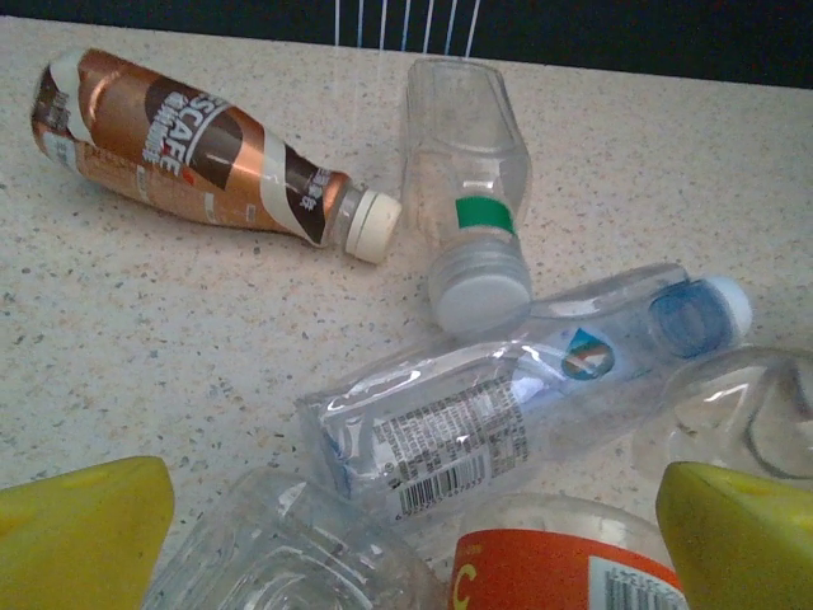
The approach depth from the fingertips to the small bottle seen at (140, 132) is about 148 mm.
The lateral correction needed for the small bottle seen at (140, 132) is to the left.
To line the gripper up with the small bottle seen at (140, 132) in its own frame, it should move 117 mm to the left and 43 mm up.
